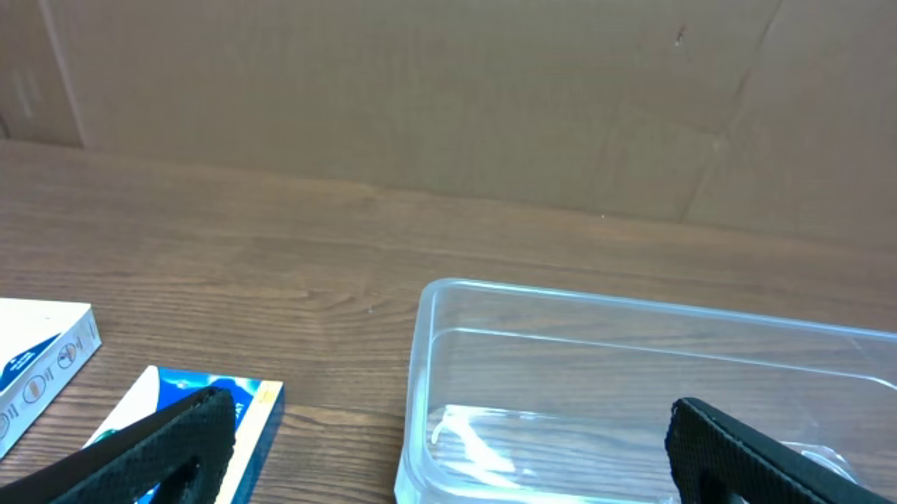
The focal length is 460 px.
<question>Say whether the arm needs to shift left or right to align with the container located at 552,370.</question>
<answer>right</answer>
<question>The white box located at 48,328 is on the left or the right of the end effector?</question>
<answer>left</answer>
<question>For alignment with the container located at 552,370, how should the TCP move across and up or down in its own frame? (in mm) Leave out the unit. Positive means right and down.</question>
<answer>(68, 128)</answer>
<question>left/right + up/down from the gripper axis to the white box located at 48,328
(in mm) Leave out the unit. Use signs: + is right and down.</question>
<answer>(-241, 88)</answer>
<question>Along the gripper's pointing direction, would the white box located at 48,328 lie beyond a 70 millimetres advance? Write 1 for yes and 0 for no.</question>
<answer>1</answer>
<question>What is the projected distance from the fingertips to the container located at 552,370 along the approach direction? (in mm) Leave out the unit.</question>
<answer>163</answer>
